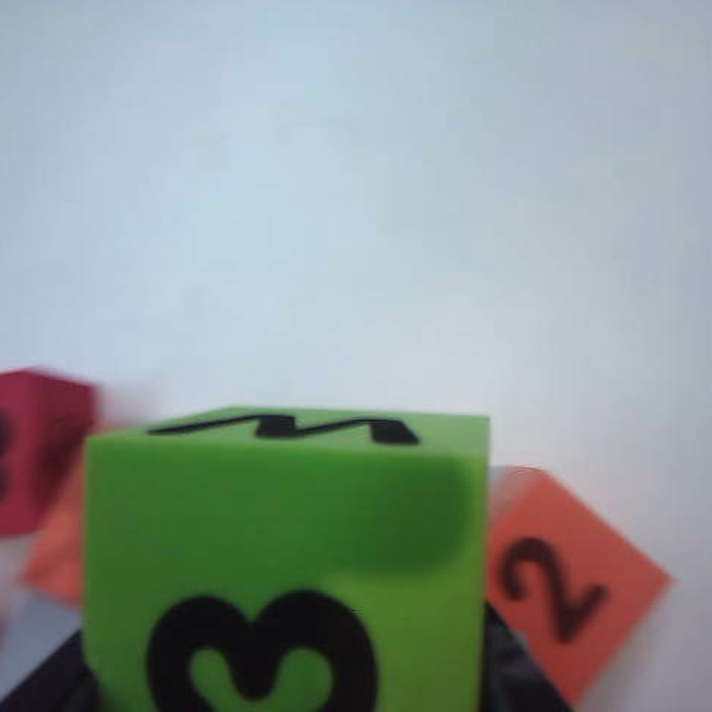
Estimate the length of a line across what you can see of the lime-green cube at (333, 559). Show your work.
Real size ~ 4.9 cm
Edge pixels: (86, 559), (482, 559)
Size in the image = 482 - 86 = 396 px
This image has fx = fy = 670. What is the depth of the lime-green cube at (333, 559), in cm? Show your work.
Distance from the camera = focal length * real size / size in the image = 670 * 4.9 / 396 = 8.3 cm
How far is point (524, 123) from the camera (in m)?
0.274
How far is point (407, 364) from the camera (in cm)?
26.0
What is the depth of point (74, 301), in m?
0.266
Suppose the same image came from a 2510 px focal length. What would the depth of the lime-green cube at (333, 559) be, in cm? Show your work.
Distance from the camera = focal length * real size / size in the image = 2510 * 4.9 / 396 = 31.1 cm
